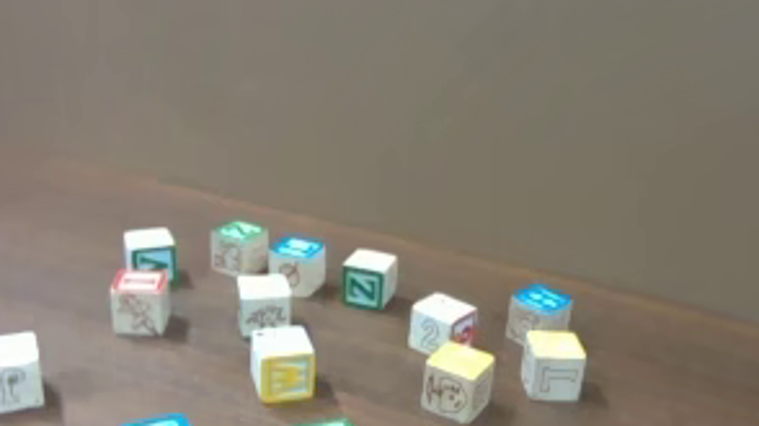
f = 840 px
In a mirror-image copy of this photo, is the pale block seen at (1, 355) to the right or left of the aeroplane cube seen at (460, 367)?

right

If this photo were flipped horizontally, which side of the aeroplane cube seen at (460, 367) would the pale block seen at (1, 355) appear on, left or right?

right

